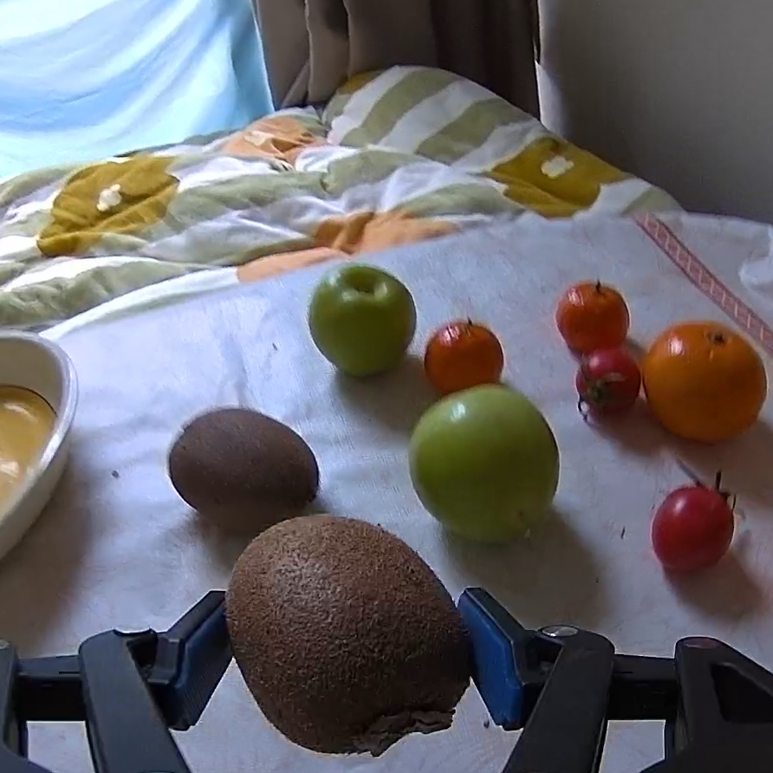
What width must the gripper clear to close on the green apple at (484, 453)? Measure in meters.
0.056 meters

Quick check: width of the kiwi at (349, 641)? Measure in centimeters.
4.5 centimeters

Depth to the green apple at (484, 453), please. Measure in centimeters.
22.0 centimeters

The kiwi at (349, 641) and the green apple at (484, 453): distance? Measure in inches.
4.7 inches

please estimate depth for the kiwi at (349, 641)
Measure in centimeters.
11.7 centimeters

